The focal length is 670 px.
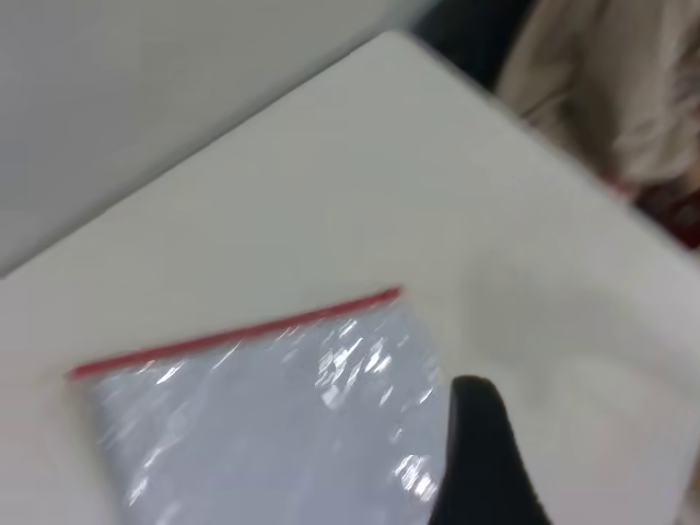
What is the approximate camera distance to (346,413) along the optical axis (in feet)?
1.865

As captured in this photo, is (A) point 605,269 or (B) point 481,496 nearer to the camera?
(B) point 481,496

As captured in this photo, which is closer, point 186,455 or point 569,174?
point 186,455

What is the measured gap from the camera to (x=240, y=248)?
0.633m

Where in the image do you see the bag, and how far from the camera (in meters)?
(252, 427), 0.540 meters

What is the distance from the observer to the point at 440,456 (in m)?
0.574

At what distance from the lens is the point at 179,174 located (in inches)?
25.69

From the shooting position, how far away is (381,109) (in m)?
0.759

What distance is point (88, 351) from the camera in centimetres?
54.7

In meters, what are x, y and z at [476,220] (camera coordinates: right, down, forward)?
(0.126, -0.053, 0.709)

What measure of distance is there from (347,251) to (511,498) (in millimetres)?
574

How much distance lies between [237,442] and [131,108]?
28.2cm

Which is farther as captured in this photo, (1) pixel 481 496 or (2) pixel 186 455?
(2) pixel 186 455

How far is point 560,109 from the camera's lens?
994mm

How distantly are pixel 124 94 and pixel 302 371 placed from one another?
0.266m

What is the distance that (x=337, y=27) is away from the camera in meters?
0.718

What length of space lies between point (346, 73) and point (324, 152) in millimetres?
120

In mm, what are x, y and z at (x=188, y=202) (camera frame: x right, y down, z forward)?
(-161, -65, 642)
